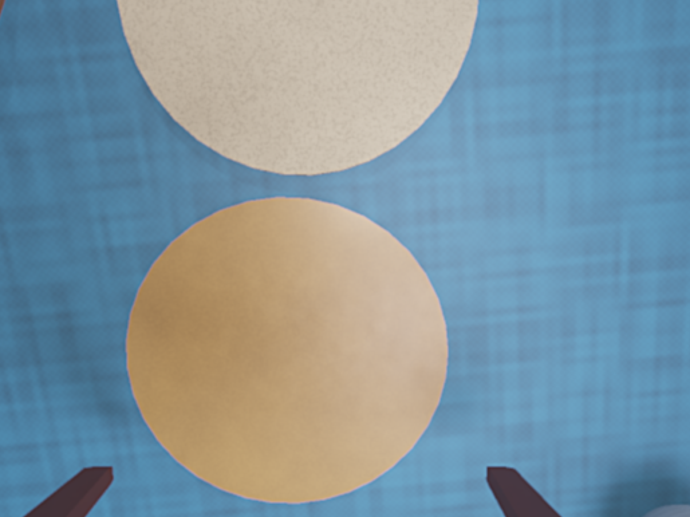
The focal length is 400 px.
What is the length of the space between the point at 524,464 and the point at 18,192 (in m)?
0.182

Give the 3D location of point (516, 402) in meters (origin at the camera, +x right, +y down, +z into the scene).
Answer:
(0.057, 0.048, 0.133)

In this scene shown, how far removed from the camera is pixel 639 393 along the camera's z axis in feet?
0.441

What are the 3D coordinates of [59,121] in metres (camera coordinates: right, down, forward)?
(-0.082, -0.040, 0.115)

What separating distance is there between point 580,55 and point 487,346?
3.56 inches

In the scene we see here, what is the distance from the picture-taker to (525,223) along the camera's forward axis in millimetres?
125

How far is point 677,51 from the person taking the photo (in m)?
0.120

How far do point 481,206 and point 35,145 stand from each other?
133 millimetres

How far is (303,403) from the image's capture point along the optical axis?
0.125 meters

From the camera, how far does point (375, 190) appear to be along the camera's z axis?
0.122 meters

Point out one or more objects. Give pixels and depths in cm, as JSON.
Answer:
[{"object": "coaster", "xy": [287, 350], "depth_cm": 12.3}]

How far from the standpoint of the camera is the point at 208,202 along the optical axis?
0.393 ft

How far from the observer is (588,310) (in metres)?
0.130

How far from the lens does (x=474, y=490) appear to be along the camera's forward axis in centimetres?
13.7
